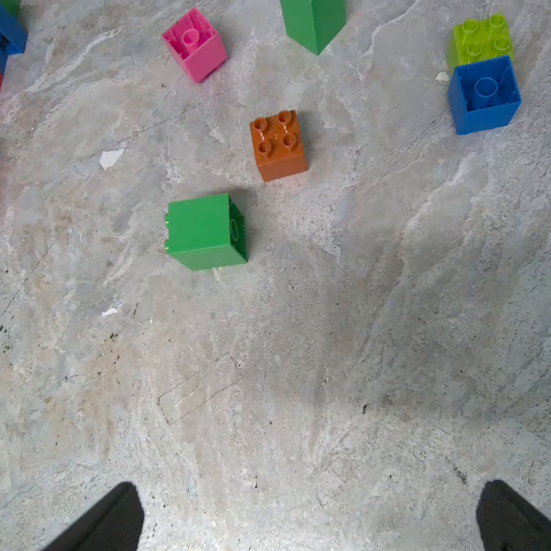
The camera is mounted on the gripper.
Query: If the orange brick seen at (280,159) and the pink brick seen at (195,43) traded places, would the orange brick seen at (280,159) then be on the right or left of the pink brick seen at (195,43) in the photo?
Result: left
Query: Looking at a see-through print of this image from behind, is the orange brick seen at (280,159) to the left or right of the pink brick seen at (195,43)?
Result: left
